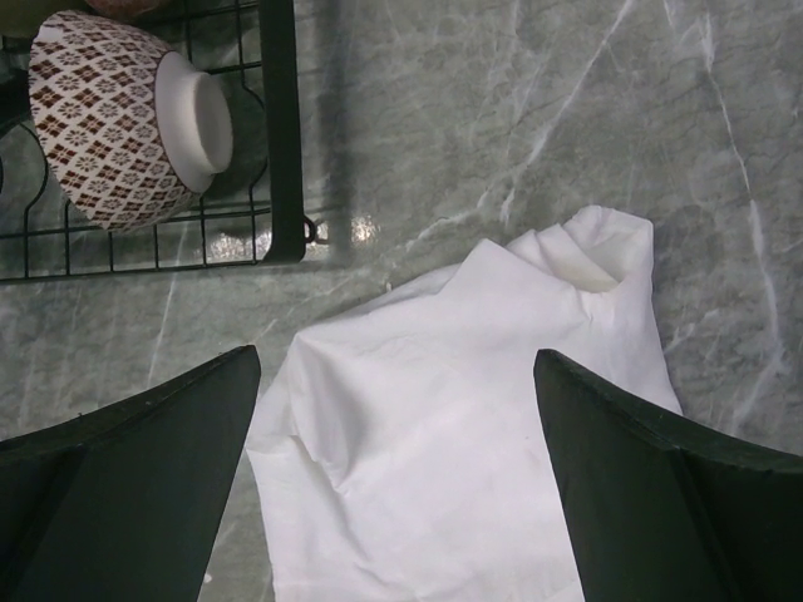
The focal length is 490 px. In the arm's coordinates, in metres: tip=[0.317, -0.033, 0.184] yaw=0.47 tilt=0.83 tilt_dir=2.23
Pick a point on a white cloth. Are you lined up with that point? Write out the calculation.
White cloth: at (476, 413)
Going straight down, the gripper lands at: (449, 319)
Offset right in the picture ≈ 0.012 m
Offset up in the picture ≈ -0.062 m
Picture right, in the arm's axes = (cos(yaw), sin(yaw)) = (cos(0.47), sin(0.47)) = (0.892, 0.453)
Picture up, in the arm's axes = (-sin(yaw), cos(yaw)) = (-0.453, 0.892)
Move = offset right × picture right + offset up × picture up = 0.012 × (0.892, 0.453) + (-0.062) × (-0.453, 0.892) = (0.039, -0.050) m
Target = tip + move = (0.317, -0.033) + (0.039, -0.050) = (0.356, -0.083) m
Length of the move = √(0.039² + (-0.050)²) = 0.063 m
Lined up (within 0.02 m)? 0.063 ≥ 0.02, so no
